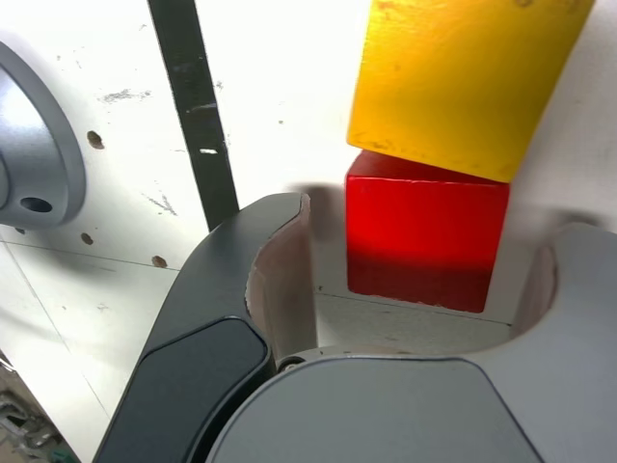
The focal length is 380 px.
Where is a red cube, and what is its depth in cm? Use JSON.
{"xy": [425, 224], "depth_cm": 9.9}
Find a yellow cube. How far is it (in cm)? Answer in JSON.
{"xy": [459, 74], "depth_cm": 7.8}
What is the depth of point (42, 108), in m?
0.169
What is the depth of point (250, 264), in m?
0.086
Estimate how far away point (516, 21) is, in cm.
7.1
